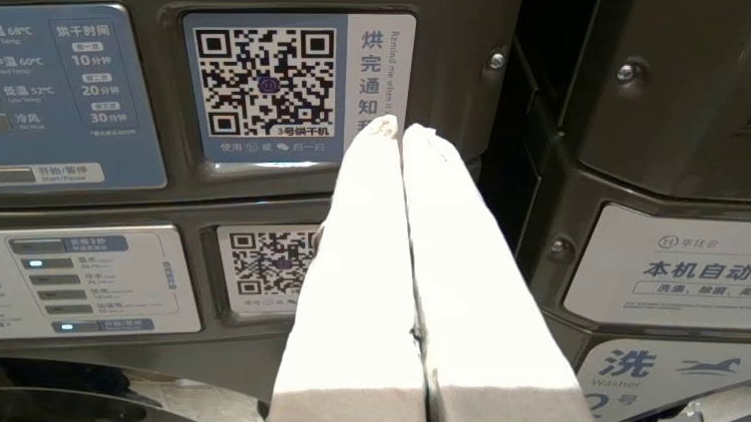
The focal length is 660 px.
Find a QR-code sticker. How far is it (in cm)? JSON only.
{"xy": [265, 251], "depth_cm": 38.5}
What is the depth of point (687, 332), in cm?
44.7
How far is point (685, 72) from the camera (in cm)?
30.7
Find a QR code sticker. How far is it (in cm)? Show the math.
Pixel: (265, 67)
Opposite edges: (200, 82), (335, 82)
Size in the image = 335 − 200 = 135 px
Actual size ≈ 6.1 cm
Depth = focal length × actual size ÷ size in the image = 660 × 6.1 ÷ 135 = 29.8 cm
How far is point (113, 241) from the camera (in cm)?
36.5
